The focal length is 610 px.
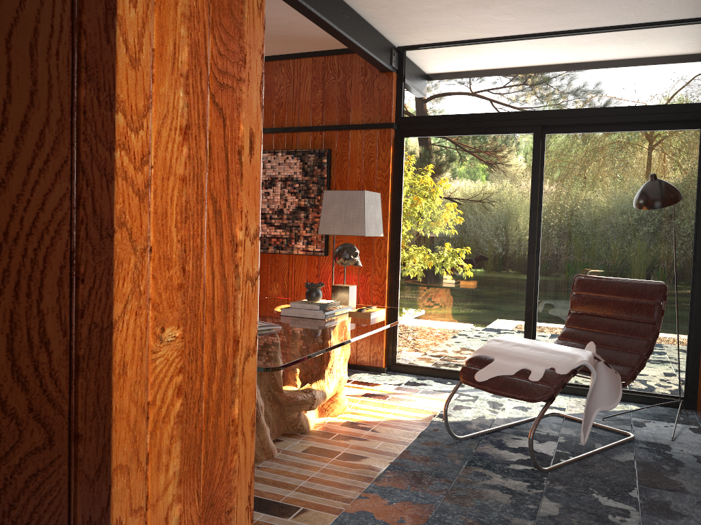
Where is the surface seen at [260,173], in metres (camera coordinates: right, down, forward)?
(-0.15, -0.15, 1.03)

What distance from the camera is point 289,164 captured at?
5043 mm

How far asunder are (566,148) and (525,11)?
100 centimetres

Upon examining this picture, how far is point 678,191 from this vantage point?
3.50 meters

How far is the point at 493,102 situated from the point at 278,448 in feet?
9.61

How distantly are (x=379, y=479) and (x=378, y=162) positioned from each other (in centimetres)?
270

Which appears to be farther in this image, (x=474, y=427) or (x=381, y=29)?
(x=381, y=29)

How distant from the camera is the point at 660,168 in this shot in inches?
162

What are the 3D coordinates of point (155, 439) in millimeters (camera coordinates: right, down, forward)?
(-263, 238, 816)

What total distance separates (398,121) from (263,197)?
1296 millimetres

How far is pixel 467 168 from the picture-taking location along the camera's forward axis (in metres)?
4.59

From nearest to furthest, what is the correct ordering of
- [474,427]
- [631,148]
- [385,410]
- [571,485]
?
1. [571,485]
2. [474,427]
3. [385,410]
4. [631,148]

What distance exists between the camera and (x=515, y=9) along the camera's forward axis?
390cm

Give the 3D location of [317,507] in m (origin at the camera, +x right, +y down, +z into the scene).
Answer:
(-0.13, 0.99, 2.45)

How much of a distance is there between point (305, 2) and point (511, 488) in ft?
8.93

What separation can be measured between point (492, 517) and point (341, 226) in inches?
73.8

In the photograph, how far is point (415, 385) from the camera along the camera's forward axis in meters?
4.47

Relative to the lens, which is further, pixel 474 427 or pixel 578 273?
pixel 578 273

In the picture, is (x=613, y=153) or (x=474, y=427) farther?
(x=613, y=153)

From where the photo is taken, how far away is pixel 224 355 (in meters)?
0.96

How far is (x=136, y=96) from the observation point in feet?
2.47

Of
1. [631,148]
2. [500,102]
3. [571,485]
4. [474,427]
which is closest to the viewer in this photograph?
[571,485]

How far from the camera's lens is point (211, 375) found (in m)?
0.93
